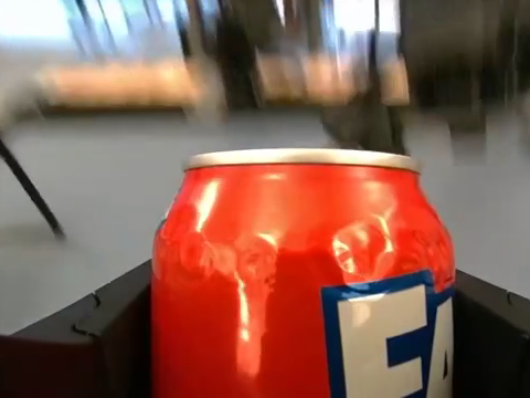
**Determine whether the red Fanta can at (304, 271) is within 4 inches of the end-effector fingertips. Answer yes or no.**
yes

